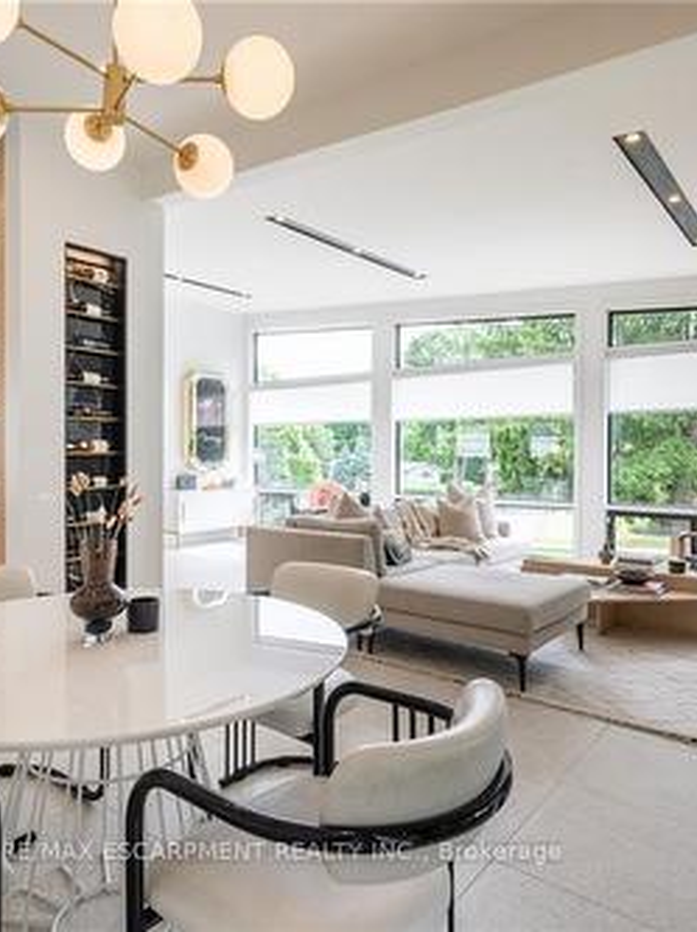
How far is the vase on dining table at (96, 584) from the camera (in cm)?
173.4
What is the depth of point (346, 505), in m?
4.916
